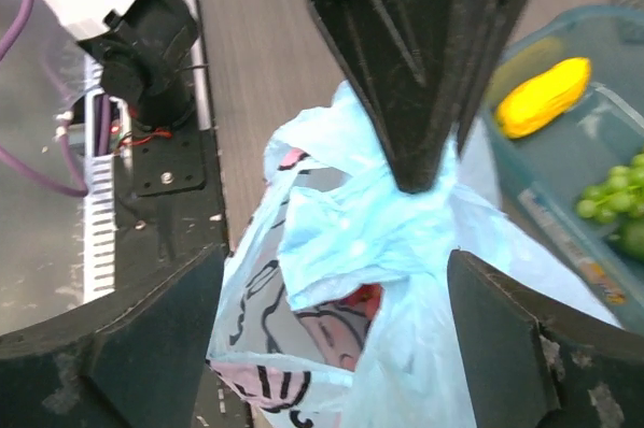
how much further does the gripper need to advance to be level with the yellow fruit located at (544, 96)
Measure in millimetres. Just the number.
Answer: 304
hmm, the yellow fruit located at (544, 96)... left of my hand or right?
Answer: right
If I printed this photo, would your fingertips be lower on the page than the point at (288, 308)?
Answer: no
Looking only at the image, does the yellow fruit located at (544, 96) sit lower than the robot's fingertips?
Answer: no
